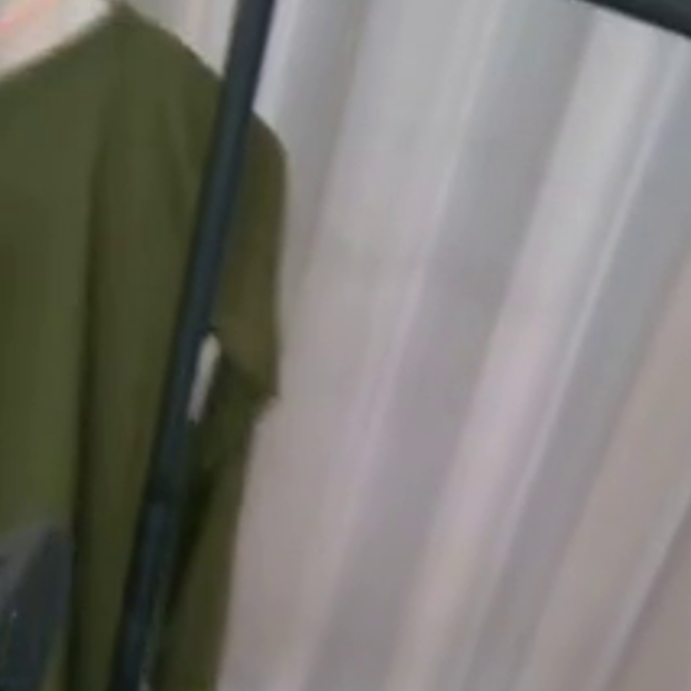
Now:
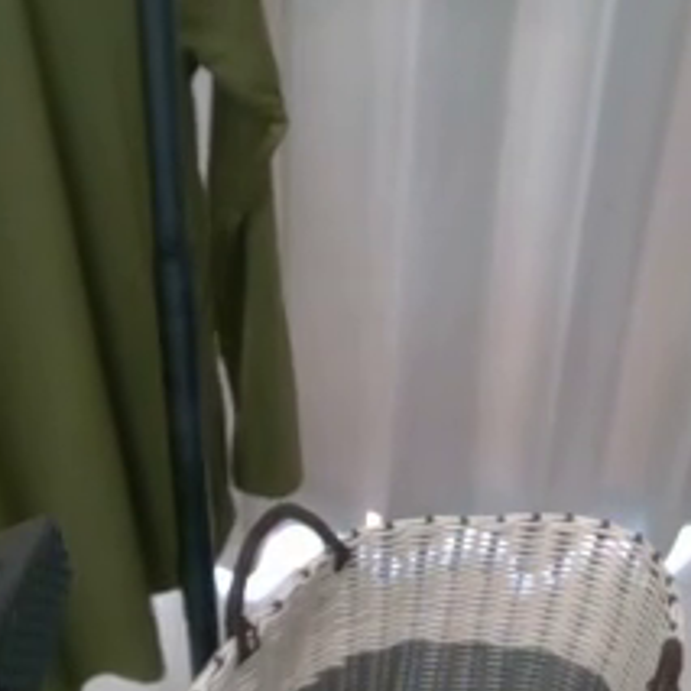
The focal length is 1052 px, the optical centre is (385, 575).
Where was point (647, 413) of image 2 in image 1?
[552, 672]
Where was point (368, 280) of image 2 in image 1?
[322, 503]
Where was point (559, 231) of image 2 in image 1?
[502, 498]
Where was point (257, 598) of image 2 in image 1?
out of view
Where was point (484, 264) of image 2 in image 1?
[431, 511]
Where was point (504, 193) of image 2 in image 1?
[460, 455]
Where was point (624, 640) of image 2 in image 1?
out of view
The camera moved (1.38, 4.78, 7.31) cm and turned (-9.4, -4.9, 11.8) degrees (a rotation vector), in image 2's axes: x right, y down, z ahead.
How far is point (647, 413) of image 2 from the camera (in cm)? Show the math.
Match in image 1: (552, 672)
Lens distortion: small
Without the rotation = (552, 672) rotated by (9.4, 4.9, -11.8) degrees = (644, 454)
Disparity in y = 454 - 413 = 41 px
Pixels from centre = 454 - 575 = -121 px
Depth = (focal length × move down - pixels from centre × move ahead) / disparity = (1052 × 4.78 - (-121) × 7.31) / 41 = (5028.56 - (-884.51)) / 41 = 5913.07 / 41 = 144.2 cm
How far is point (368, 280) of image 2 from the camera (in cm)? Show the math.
Match in image 1: (322, 503)
Lens distortion: small
Without the rotation = (322, 503) rotated by (9.4, 4.9, -11.8) degrees = (379, 333)
Disparity in y = 333 - 280 = 53 px
Pixels from centre = 333 - 575 = -242 px
Depth = (focal length × move down - pixels from centre × move ahead) / disparity = (1052 × 4.78 - (-242) × 7.31) / 53 = (5028.56 - (-1769.02)) / 53 = 6797.58 / 53 = 128.3 cm
